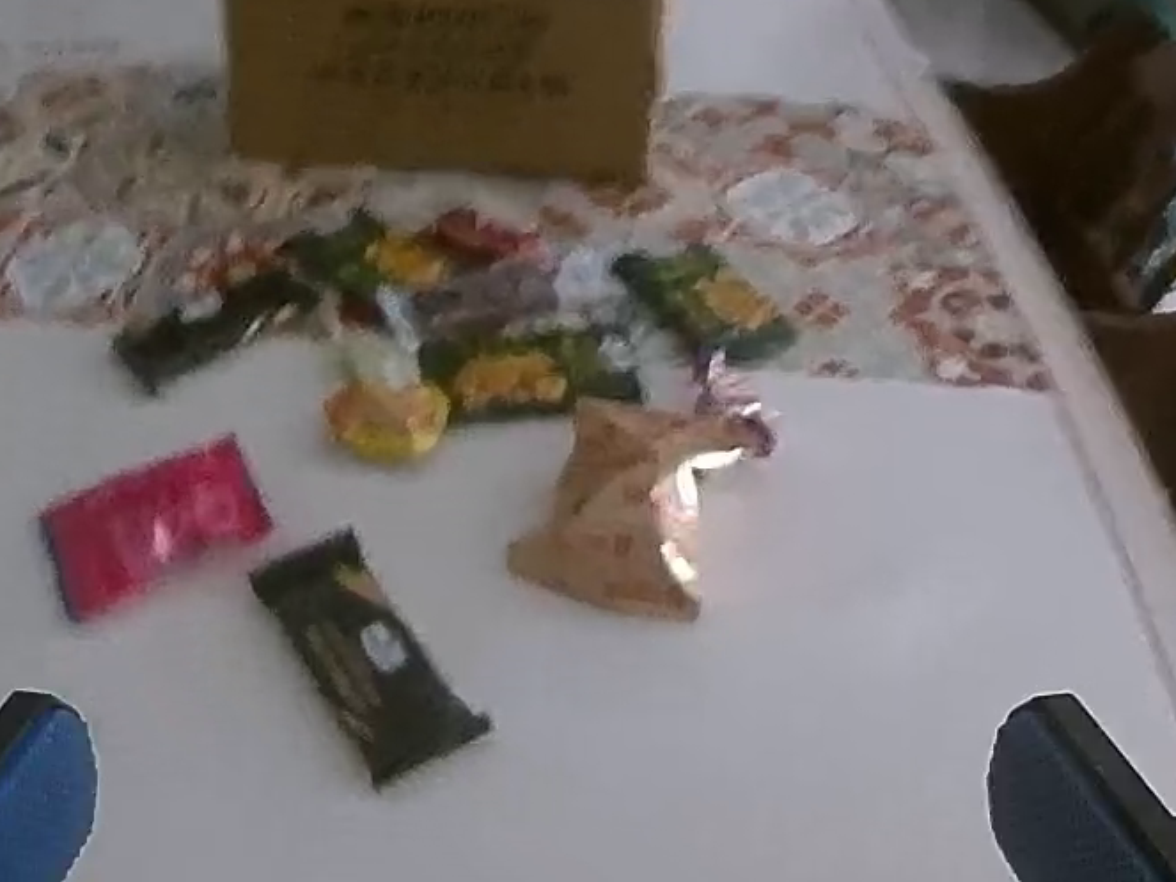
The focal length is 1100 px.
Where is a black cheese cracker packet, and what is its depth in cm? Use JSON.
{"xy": [384, 687], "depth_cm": 31.5}
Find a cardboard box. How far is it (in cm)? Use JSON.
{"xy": [423, 6], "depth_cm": 52.5}
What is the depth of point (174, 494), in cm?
35.9
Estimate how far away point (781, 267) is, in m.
0.52
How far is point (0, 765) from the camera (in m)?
0.09
